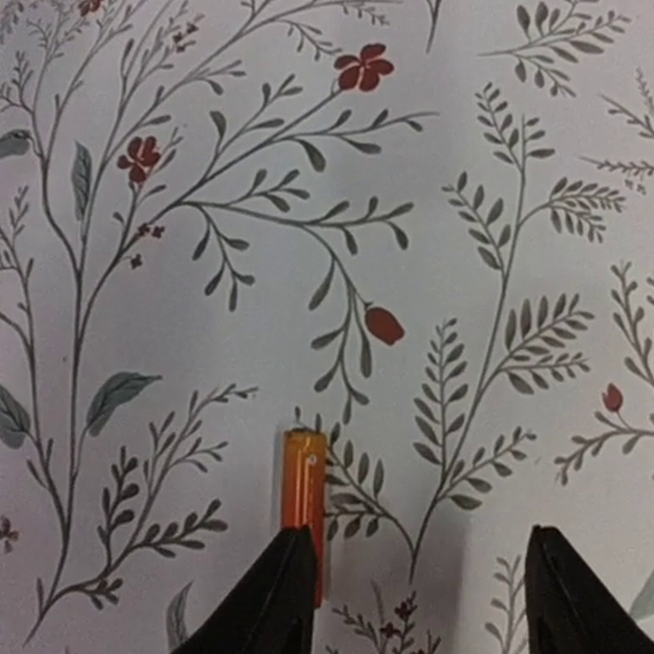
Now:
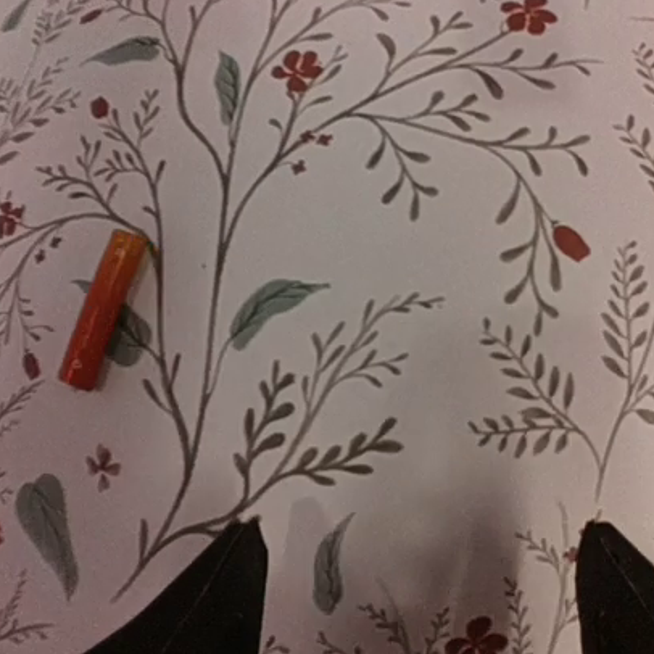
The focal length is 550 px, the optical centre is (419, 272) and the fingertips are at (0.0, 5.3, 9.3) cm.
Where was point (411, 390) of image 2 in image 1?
[232, 475]
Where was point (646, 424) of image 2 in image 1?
[463, 510]
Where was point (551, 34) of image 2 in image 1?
[385, 87]
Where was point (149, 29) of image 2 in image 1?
[22, 121]
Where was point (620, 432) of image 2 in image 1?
[434, 518]
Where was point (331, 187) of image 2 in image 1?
[162, 280]
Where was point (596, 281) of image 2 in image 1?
[410, 364]
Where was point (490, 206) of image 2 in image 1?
[304, 291]
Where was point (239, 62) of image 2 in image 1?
[91, 152]
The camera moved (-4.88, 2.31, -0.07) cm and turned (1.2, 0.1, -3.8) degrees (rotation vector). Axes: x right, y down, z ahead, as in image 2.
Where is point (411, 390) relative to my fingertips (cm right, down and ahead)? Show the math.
Match in image 1: (232, 475)
Lens distortion: too large to triangulate
Estimated depth ≈ 12.6 cm
Right of the camera = (x − centre x) × depth / focal length = (411 − 419) × 12.6 / 550 = -0.2 cm
Down from the camera = (y − centre y) × depth / focal length = (390 − 272) × 12.6 / 550 = 2.7 cm
Offset = (right, down, depth) − fingertips = (-0.2, 2.7, 12.6) − (0.0, 5.3, 9.3) = (-0.2, -2.6, 3.3) cm
Between the fingers? no
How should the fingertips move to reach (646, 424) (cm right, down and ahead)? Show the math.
Match in image 1: (463, 510)
Lens distortion: too large to triangulate
Estimated depth ≈ 12.2 cm
Right of the camera ≈ 5.5 cm
Down from the camera ≈ 3.7 cm
Offset = (right, down, depth) − fingertips = (5.5, 3.7, 12.2) − (0.0, 5.3, 9.3) = (5.5, -1.6, 2.9) cm
Between the fingers? no
